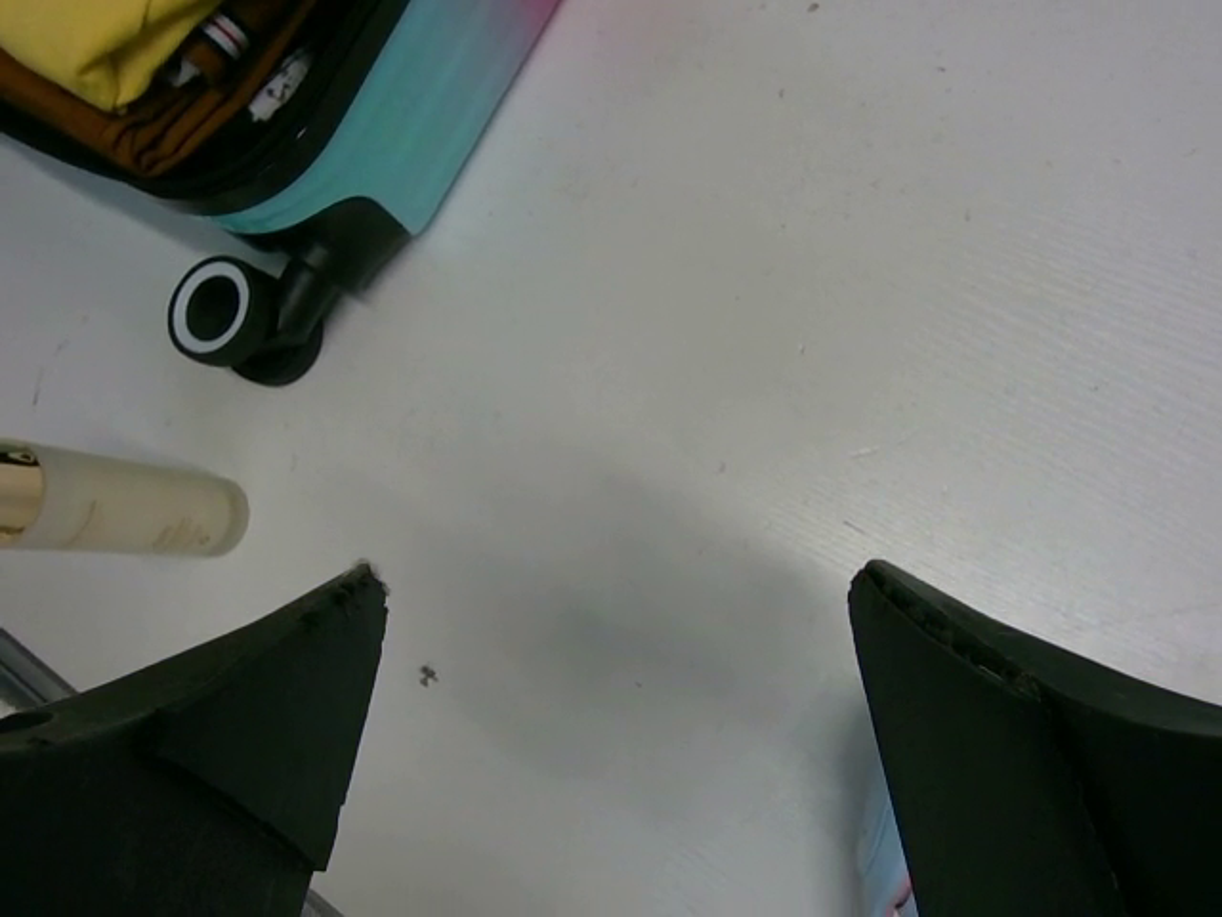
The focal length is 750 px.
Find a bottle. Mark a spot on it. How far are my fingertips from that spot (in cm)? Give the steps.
Where the fingertips would meet: at (610, 581), depth ≈ 14.9 cm
Bottle: at (125, 507), depth ≈ 31.4 cm
Ahead = object depth - fingertip depth = 31.4 - 14.9 = 16.5 cm
Right of the fingertips ≈ -20.7 cm
Down from the fingertips ≈ -0.5 cm
Distance = √(ahead² + right² + down²) = √(16.5² + (-20.7)² + (-0.5)²) = 26.5 cm
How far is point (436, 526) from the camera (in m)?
0.362
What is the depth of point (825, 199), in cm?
34.3
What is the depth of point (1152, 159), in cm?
31.7
